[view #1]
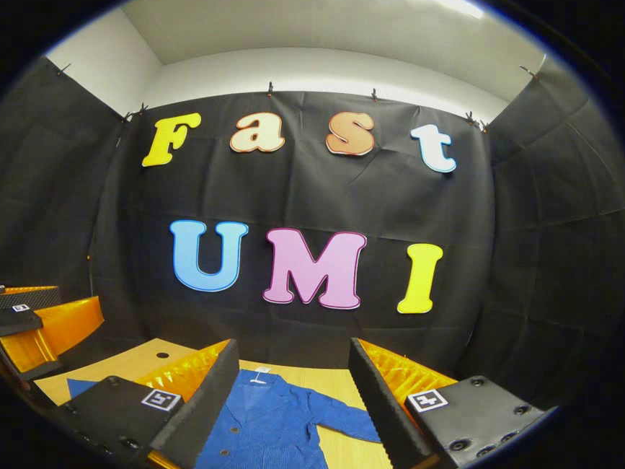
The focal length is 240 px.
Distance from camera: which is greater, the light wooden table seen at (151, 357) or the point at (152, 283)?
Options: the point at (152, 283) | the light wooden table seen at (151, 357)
the point at (152, 283)
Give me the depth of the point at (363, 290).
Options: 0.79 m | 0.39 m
0.79 m
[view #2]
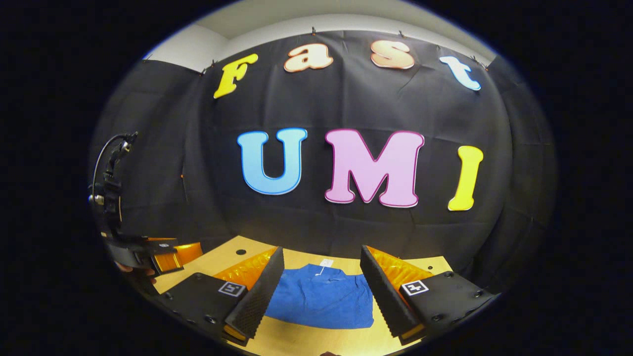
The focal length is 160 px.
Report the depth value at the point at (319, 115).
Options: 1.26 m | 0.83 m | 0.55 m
0.55 m
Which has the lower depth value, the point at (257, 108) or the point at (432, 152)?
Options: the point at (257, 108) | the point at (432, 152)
the point at (432, 152)
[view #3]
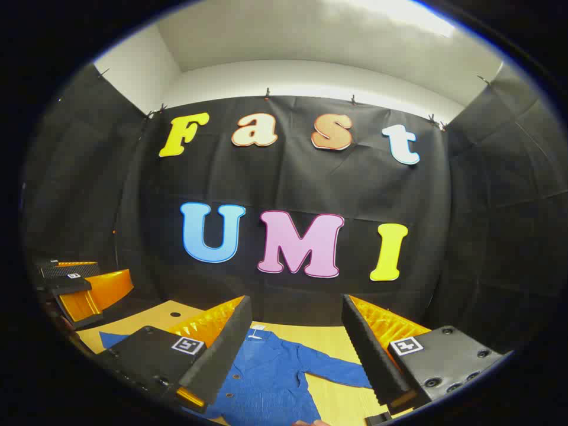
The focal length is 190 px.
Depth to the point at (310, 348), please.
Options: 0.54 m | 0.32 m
0.54 m
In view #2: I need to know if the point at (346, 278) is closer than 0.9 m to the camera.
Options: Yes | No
Yes
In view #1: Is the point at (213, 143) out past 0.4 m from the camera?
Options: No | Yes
Yes
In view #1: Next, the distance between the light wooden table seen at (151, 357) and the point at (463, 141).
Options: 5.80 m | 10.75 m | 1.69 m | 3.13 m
1.69 m
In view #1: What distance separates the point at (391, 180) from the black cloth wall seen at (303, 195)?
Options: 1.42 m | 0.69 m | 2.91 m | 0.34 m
0.34 m
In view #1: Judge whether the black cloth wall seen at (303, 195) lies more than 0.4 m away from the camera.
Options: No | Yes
Yes
